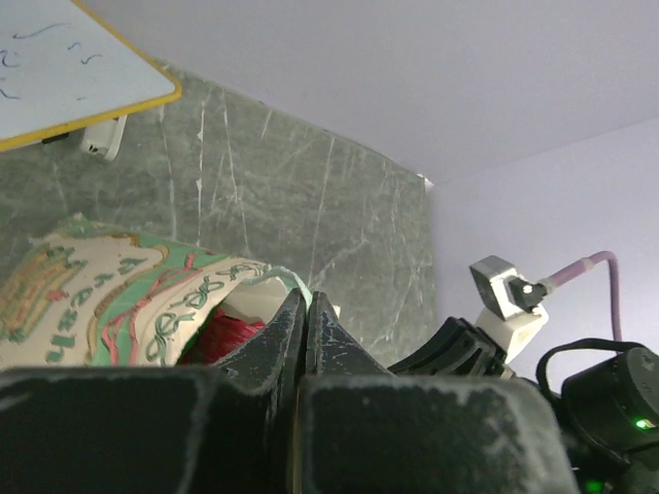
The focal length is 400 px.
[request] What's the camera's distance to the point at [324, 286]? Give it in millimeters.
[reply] That's 694 millimeters.
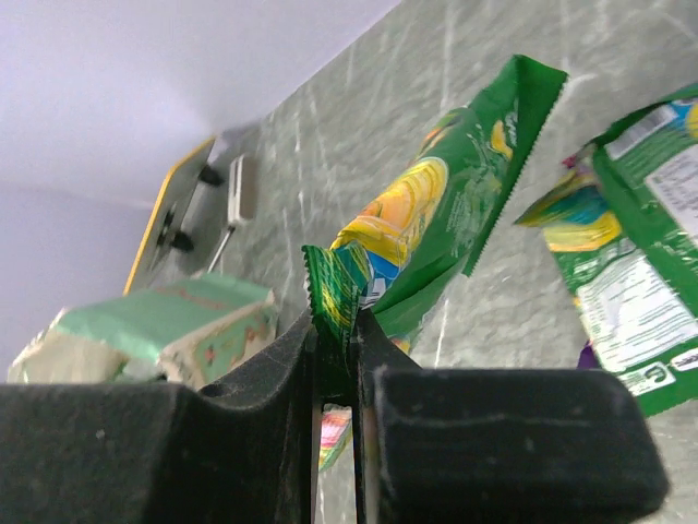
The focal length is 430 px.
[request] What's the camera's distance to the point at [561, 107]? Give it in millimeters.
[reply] That's 338 millimeters.
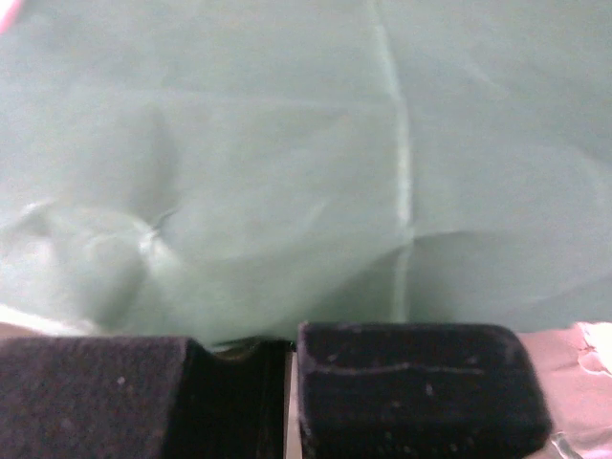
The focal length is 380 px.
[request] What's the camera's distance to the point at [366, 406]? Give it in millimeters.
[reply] That's 30 millimeters.
